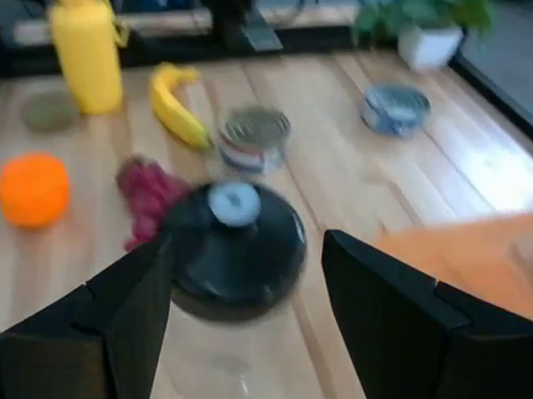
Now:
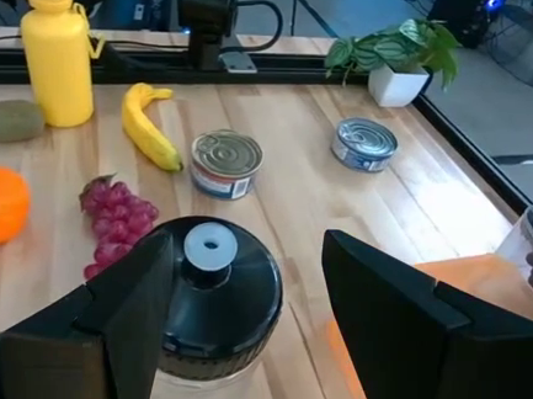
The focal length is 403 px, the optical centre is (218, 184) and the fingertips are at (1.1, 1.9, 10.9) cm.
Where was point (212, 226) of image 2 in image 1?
[236, 185]
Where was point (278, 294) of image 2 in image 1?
[302, 246]
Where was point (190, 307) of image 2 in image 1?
[219, 259]
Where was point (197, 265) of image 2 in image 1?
[224, 222]
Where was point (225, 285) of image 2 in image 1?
[252, 238]
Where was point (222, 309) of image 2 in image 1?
[249, 260]
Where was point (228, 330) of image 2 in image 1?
[254, 280]
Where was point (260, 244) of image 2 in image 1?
[284, 202]
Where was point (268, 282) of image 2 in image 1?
[292, 235]
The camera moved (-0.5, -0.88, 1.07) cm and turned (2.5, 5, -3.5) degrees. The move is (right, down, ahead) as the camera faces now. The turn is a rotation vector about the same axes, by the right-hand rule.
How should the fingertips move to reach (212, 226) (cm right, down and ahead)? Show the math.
Match in image 1: (236, 185)
Lens distortion: small
Without the rotation = (236, 185) rotated by (-2.5, -5, 3.5) degrees = (200, 203)
Shift in y = 203 - 226 = -23 px
Pixels from centre = 203 - 184 = 19 px
Depth = (focal length * move down - pixels from centre * move ahead) / shift = (403 * (-0.88) - 19 * 1.07) / (-23) = (-354.64 - 20.33) / (-23) = -374.97 / (-23) = 16.3 cm
Right of the camera = (x - centre x) * depth / focal length = (212 - 218) * 16.3 / 403 = -0.2 cm
Down from the camera = (y - centre y) * depth / focal length = (226 - 184) * 16.3 / 403 = 1.7 cm
From the fingertips = (right, down, depth) - fingertips = (-0.2, 1.7, 16.3) - (1.1, 1.9, 10.9) = (-1.3, -0.2, 5.4) cm
Between the fingers? no
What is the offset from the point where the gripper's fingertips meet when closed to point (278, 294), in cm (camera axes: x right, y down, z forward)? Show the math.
Match in image 1: (302, 246)
Lens distortion: small
Without the rotation = (302, 246) rotated by (-2.5, -5, 3.5) degrees = (262, 267)
Shift in y = 267 - 294 = -27 px
Pixels from centre = 267 - 184 = 83 px
Depth = (focal length * move down - pixels from centre * move ahead) / shift = (403 * (-0.88) - 83 * 1.07) / (-27) = (-354.64 - 88.81) / (-27) = -443.45 / (-27) = 16.4 cm
Right of the camera = (x - centre x) * depth / focal length = (278 - 218) * 16.4 / 403 = 2.4 cm
Down from the camera = (y - centre y) * depth / focal length = (294 - 184) * 16.4 / 403 = 4.5 cm
From the fingertips = (right, down, depth) - fingertips = (2.4, 4.5, 16.4) - (1.1, 1.9, 10.9) = (1.3, 2.6, 5.5) cm
Between the fingers? no
